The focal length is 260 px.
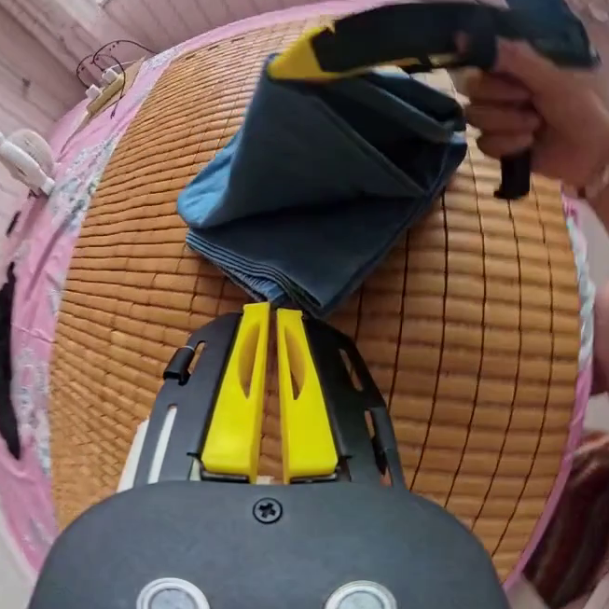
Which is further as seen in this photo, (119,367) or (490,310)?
(119,367)

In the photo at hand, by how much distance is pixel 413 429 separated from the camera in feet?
0.669

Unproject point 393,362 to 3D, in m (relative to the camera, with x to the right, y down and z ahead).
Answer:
(0.078, 0.050, 0.223)

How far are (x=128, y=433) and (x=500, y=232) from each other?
52.3cm

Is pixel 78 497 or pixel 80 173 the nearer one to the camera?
pixel 78 497

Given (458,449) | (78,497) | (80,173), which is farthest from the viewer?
(80,173)

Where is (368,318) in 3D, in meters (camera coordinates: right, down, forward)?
(0.059, 0.013, 0.237)

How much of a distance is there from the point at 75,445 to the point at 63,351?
0.189 metres

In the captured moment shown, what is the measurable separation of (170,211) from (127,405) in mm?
297

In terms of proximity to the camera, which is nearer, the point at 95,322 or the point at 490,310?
the point at 490,310

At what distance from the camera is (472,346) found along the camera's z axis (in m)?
0.205

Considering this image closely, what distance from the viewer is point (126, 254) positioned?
1.196ft

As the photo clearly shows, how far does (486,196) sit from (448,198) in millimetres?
45

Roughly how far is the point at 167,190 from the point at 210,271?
0.193 m

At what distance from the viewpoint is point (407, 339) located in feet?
0.734

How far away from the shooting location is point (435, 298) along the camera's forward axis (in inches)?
8.83

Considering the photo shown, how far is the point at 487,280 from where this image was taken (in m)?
0.214

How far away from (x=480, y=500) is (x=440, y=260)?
0.226m

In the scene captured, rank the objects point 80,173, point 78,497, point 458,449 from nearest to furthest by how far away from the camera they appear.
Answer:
point 458,449 → point 78,497 → point 80,173

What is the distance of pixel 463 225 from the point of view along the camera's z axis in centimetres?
23.0

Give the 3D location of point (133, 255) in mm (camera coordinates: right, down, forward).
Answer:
(-268, -79, 358)

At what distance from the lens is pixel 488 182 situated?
0.231 m

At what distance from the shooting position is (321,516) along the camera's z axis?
0.046 meters
